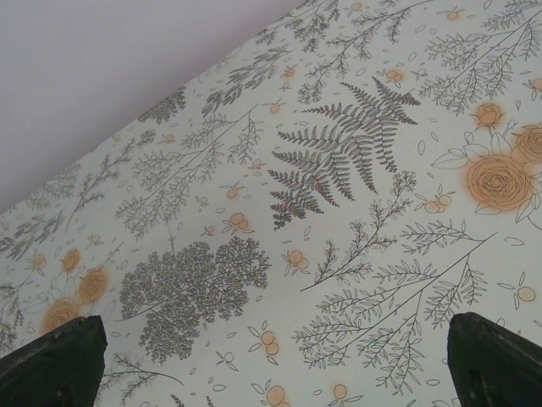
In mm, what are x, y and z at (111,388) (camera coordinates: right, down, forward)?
(-122, 141, 277)

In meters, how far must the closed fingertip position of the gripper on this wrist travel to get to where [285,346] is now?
0.17

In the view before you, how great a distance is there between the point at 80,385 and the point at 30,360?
0.02 meters

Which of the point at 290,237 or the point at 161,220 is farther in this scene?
the point at 161,220

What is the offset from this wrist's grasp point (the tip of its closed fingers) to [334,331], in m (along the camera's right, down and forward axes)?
(0.043, 0.052, 0.154)

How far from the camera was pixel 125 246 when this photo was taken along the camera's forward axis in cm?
32.3

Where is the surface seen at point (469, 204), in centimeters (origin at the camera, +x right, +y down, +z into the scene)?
(13.9, 0.1, 25.7)

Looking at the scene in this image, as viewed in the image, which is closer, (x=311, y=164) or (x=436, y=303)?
(x=436, y=303)

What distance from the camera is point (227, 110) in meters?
0.35

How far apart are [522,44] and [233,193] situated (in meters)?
0.26

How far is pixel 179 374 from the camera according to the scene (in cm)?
26.7

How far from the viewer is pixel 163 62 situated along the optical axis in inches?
14.34

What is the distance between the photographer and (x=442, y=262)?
0.812 feet

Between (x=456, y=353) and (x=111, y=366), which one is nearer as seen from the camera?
(x=456, y=353)

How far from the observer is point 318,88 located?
0.33 m

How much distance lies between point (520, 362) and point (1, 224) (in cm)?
44.9

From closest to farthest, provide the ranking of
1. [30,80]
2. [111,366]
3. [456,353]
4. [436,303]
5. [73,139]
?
[456,353], [436,303], [111,366], [30,80], [73,139]

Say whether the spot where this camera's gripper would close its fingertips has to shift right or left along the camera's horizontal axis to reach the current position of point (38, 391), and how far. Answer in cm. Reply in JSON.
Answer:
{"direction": "left", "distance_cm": 4.5}

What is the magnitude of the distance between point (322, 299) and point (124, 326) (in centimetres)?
16.1

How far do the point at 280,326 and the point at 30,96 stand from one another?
0.29 m

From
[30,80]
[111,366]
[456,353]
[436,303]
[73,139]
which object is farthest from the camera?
[73,139]

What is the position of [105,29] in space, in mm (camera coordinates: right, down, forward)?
(-142, -149, 310)

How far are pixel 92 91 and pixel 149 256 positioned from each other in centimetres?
17.2

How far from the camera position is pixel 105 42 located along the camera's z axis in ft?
1.05

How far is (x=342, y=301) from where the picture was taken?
0.838ft

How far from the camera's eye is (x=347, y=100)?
318mm

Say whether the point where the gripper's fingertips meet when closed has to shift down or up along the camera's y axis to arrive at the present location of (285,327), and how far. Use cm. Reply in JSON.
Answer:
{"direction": "down", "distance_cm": 5.3}
